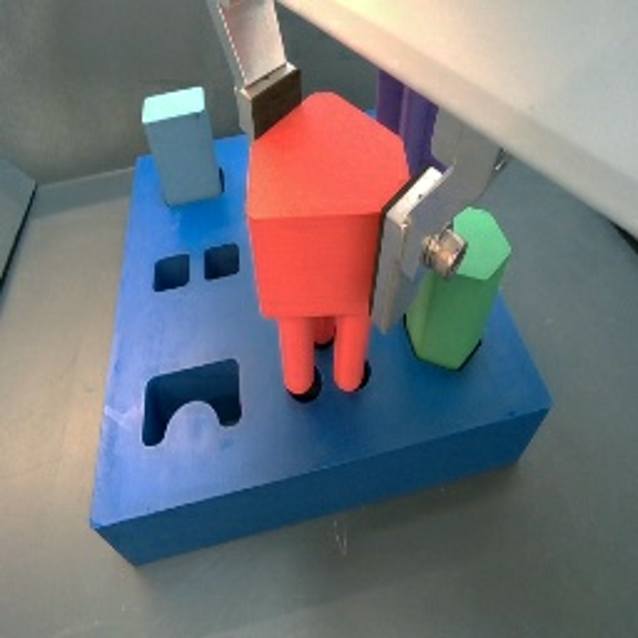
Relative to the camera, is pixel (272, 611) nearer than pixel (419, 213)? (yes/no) No.
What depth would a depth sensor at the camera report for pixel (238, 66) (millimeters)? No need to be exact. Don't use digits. One hundred twenty-nine millimetres.
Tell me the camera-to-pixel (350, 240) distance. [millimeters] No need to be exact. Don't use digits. One hundred twenty-five millimetres.
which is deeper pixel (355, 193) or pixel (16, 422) Pixel (16, 422).
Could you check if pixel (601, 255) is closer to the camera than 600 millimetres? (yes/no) Yes.
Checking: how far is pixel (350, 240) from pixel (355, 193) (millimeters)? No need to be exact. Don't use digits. Eleven millimetres.
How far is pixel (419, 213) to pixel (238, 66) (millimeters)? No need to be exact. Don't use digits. Seventy-two millimetres.
